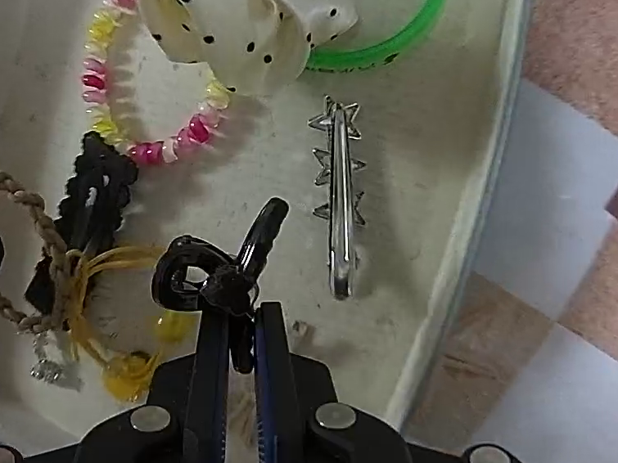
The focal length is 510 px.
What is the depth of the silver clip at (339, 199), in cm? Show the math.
Real size ≈ 6.4 cm
Endpoints: (334, 100), (345, 298)
Size in pixels = √((345 − 334)² + (298 − 100)²) = 198 px
Distance = focal length × real size ÷ size in pixels = 510 × 6.4 ÷ 198 = 16.5 cm
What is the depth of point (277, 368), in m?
0.09
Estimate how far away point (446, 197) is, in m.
0.15
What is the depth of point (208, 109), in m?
0.17
